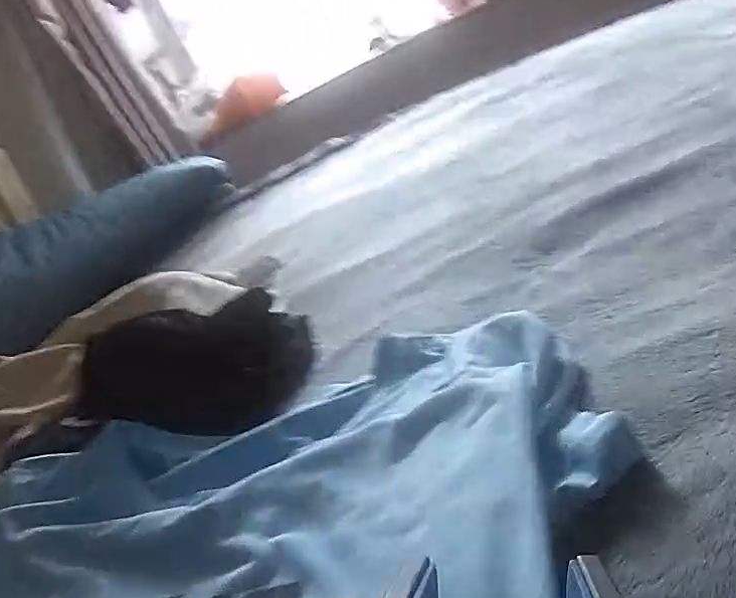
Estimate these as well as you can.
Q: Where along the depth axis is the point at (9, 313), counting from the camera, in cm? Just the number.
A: 116.3
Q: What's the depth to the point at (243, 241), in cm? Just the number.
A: 113.4
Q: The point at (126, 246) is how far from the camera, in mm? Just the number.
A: 1392
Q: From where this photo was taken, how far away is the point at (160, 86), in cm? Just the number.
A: 232.9
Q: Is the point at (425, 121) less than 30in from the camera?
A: No
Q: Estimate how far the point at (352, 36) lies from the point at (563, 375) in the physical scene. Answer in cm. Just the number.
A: 256.2
